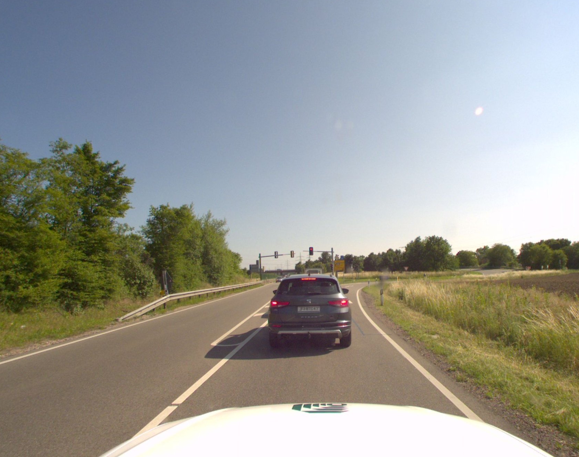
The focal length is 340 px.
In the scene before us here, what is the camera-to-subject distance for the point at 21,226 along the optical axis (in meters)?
11.8

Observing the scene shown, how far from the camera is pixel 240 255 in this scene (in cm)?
5924

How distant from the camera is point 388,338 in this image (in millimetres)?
7606

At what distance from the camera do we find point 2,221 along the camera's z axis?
42.3 ft

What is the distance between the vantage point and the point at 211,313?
14.7 metres

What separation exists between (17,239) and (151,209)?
13084mm

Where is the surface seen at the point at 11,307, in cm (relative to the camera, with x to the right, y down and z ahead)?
(-923, 269, 1172)

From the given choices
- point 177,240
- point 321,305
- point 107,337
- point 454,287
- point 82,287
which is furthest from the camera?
point 177,240

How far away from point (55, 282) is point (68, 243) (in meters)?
1.58

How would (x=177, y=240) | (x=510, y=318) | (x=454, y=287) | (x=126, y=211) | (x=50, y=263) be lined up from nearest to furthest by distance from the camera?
(x=510, y=318), (x=50, y=263), (x=454, y=287), (x=126, y=211), (x=177, y=240)

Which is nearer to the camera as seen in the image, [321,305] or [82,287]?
[321,305]

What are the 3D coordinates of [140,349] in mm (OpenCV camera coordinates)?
(-3269, 2659, 7390)

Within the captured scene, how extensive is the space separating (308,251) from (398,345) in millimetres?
50813

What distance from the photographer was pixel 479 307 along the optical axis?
990 centimetres

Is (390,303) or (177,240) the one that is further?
(177,240)

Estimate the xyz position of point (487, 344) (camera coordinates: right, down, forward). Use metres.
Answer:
(4.55, 2.61, 7.09)

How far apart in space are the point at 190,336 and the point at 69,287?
8.80 meters

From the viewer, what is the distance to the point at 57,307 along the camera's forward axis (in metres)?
13.4

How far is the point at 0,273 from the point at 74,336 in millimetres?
4162

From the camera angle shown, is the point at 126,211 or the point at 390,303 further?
the point at 126,211

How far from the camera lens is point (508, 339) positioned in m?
7.18

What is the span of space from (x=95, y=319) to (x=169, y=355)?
909 cm

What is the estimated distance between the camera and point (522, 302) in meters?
9.34
